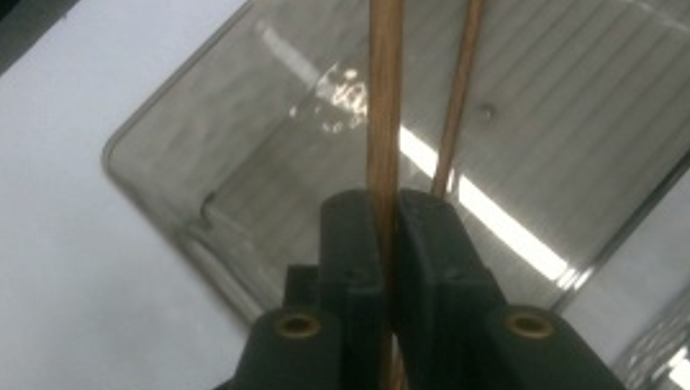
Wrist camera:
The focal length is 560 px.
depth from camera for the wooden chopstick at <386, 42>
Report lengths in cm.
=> 8.9 centimetres
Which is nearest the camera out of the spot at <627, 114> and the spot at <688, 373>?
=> the spot at <688, 373>
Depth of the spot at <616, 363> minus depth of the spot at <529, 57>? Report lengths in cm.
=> -4.4 centimetres
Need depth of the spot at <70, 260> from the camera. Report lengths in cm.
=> 28.0 centimetres
